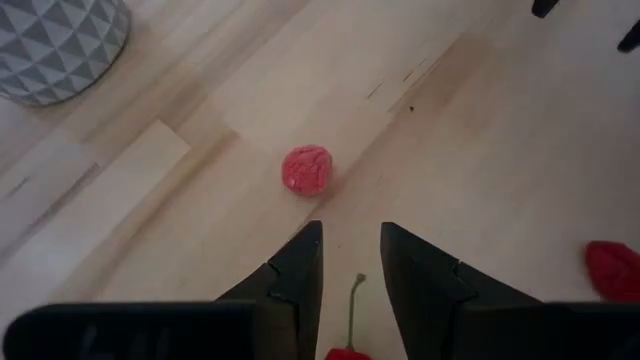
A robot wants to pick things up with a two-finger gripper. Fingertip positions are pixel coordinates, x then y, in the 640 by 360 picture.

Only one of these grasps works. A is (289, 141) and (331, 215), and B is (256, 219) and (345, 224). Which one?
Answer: A

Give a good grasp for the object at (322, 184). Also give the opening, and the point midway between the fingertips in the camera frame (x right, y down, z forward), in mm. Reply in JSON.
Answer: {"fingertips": [[268, 172], [352, 181]], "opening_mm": 50, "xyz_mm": [-7, -3, 184]}

